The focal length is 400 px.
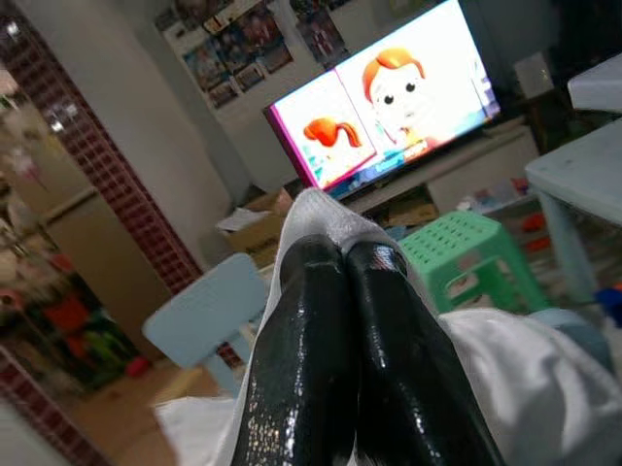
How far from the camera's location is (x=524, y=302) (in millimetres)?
969

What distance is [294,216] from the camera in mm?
114

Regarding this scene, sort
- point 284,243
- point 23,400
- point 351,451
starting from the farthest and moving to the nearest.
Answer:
point 23,400
point 284,243
point 351,451

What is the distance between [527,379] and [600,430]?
4.9 centimetres

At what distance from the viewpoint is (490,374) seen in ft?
0.935

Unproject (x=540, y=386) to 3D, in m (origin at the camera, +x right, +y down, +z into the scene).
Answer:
(0.155, 0.106, 0.273)

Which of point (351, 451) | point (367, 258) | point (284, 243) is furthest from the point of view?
point (284, 243)

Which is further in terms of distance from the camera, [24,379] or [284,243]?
[24,379]

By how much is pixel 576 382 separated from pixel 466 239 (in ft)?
2.513

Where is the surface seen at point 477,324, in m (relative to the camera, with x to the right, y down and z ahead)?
(0.137, 0.078, 0.336)

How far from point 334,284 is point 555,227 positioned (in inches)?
47.16

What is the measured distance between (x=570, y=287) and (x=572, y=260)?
93mm

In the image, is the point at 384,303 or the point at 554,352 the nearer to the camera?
the point at 384,303

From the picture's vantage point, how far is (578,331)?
0.331 meters

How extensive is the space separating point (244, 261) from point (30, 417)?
617 millimetres

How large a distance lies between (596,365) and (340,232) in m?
0.301

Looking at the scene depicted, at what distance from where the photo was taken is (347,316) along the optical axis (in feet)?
0.222

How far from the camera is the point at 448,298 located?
0.957m

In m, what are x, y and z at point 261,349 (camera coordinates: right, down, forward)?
(-0.009, 0.019, 0.063)

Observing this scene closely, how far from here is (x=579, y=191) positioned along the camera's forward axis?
900 millimetres

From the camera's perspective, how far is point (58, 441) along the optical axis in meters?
0.925

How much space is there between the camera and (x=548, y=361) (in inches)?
11.38
